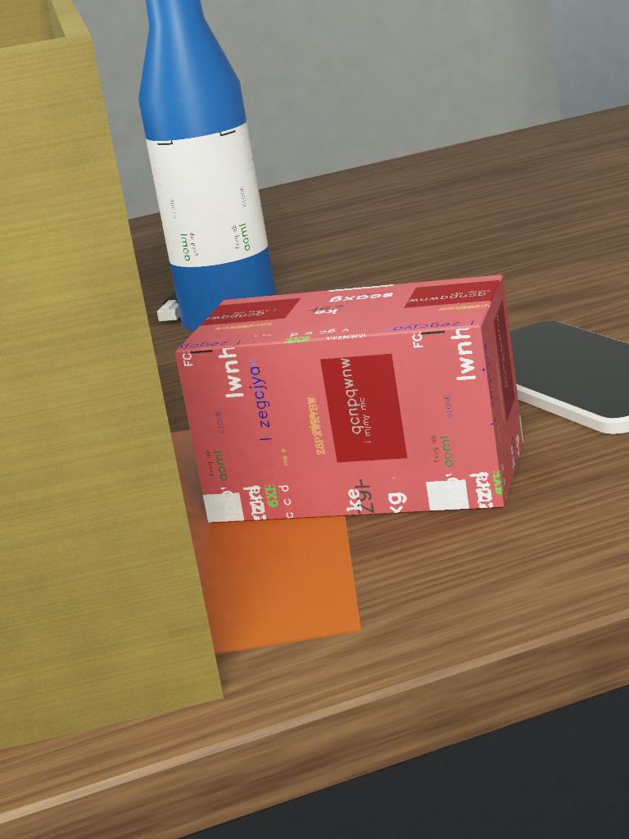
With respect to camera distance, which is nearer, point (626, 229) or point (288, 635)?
point (288, 635)

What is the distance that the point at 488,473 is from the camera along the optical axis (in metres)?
0.650

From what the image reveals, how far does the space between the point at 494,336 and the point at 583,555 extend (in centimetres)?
10.4

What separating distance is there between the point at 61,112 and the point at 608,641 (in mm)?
254

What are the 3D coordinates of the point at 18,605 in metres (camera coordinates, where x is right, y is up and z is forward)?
(-0.095, -0.059, 0.522)

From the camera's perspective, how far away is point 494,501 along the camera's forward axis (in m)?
0.654

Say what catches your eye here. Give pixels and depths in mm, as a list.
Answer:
- box (354, 401): 652 mm

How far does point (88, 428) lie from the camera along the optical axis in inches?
20.01

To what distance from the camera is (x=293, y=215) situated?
123.1 centimetres

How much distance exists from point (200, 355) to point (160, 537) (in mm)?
150

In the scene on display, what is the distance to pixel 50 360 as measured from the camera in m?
0.499

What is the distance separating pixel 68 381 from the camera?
1.648 ft

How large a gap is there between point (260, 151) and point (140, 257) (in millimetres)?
2946

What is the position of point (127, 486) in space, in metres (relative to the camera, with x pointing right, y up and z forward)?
(-0.059, -0.021, 0.516)

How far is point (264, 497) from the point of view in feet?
2.220

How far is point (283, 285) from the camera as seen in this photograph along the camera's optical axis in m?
1.042

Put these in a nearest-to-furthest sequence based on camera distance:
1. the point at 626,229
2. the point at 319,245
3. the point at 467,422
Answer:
1. the point at 467,422
2. the point at 626,229
3. the point at 319,245

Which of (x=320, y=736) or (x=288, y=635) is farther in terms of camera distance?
(x=288, y=635)
